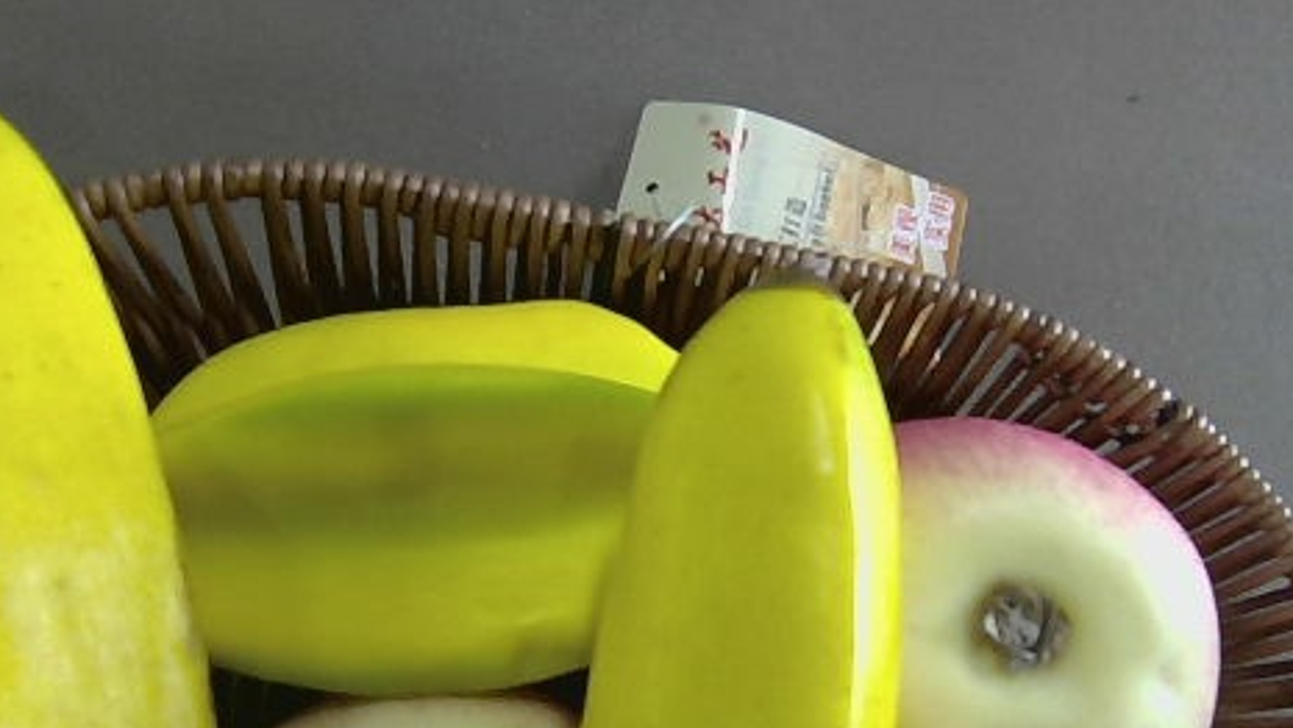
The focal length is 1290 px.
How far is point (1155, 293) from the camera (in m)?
0.281
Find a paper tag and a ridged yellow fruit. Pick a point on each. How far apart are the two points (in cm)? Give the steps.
Paper tag: pixel (727, 168), depth ≈ 26.3 cm
Ridged yellow fruit: pixel (40, 676), depth ≈ 15.7 cm
Offset in the image plane ≈ 12.8 cm
Depth offset = 26.3 − 15.7 = 10.6 cm
Distance = √(offset in the image plane² + depth offset²) = √(12.8² + 10.6²) = 16.6 cm
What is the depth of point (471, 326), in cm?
20.7
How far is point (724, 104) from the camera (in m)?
0.274
